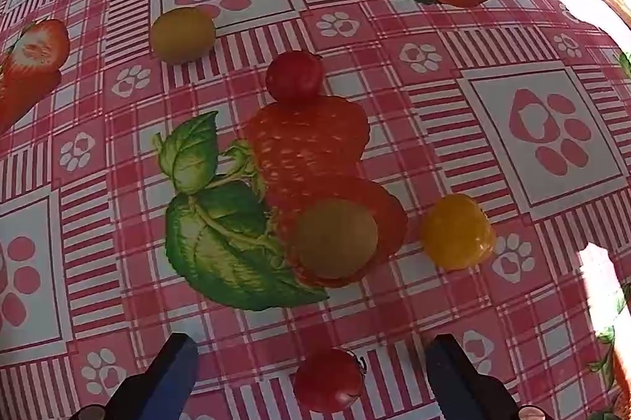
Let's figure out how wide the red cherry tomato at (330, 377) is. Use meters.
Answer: 0.021 m
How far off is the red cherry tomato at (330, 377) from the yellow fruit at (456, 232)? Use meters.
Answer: 0.058 m
